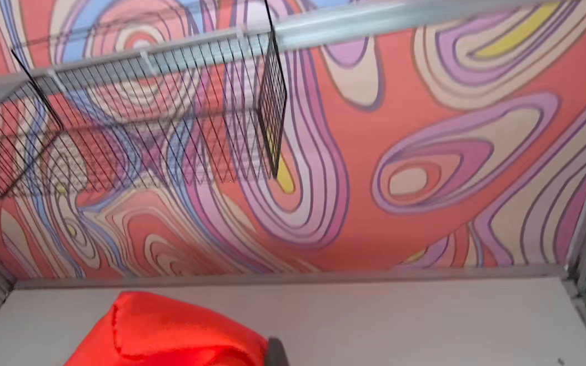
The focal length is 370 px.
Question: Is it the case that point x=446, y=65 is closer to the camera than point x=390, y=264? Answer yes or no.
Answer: Yes.

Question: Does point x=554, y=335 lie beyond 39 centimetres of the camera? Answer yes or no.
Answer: Yes.

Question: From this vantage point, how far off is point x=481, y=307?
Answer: 64.3 centimetres.

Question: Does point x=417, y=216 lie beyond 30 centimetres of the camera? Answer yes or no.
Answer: Yes.

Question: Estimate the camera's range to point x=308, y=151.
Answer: 60.0 centimetres.

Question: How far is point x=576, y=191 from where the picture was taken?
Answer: 59.7 centimetres.

